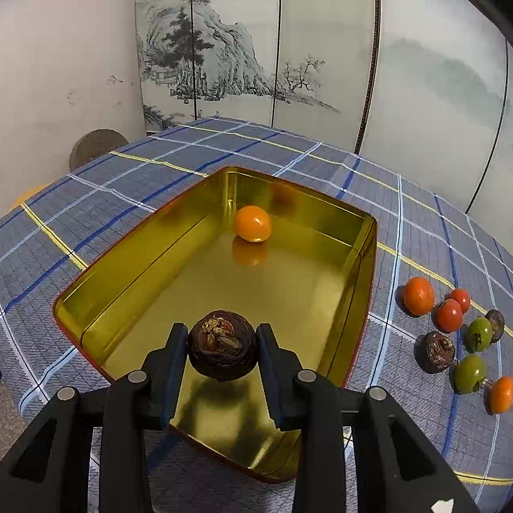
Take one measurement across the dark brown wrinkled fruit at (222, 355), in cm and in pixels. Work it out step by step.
Real span ≈ 3.4 cm
Edge pixels: (222, 310), (222, 381)
Span in the image = 381 - 310 = 71 px
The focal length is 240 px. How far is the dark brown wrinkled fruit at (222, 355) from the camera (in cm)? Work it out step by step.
Depth = focal length * real span / span in the image = 240 * 3.4 / 71 = 11.5 cm
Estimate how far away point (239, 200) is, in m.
0.278
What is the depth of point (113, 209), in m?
0.294
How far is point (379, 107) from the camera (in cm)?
55.9
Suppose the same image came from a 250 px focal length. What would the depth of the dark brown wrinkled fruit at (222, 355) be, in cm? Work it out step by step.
Depth = focal length * real span / span in the image = 250 * 3.4 / 71 = 12.0 cm
